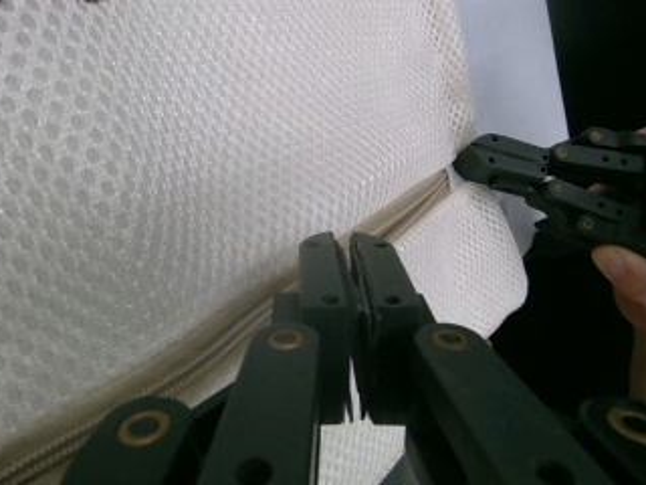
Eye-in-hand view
I want to know how far the zipper at pixel (206, 344) is from the camera. Use mm. Answer in a sentence.
Its depth is about 111 millimetres.
camera to the spot at (41, 437) distance pls
Use mm. Tell me briefly.
Looks like 91 millimetres.
How far is the spot at (194, 372) from where the picture was taken in mm? Tell me briefly.
About 102 millimetres from the camera.
